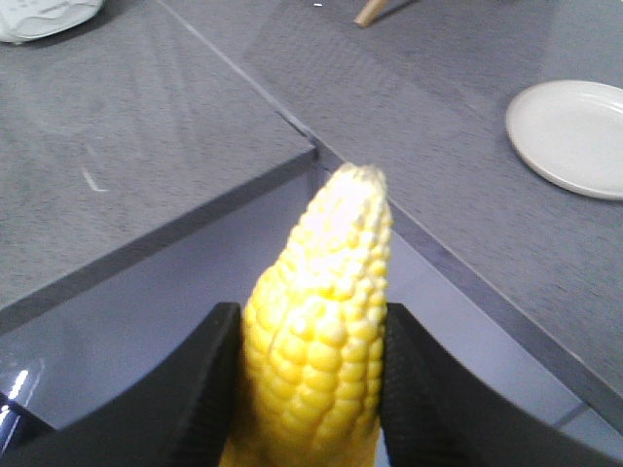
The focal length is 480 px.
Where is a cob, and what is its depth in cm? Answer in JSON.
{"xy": [310, 375], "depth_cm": 9.9}
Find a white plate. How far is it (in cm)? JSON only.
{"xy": [563, 124], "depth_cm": 63.6}
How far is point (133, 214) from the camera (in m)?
0.578
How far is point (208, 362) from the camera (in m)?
0.087
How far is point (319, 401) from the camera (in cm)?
9.9
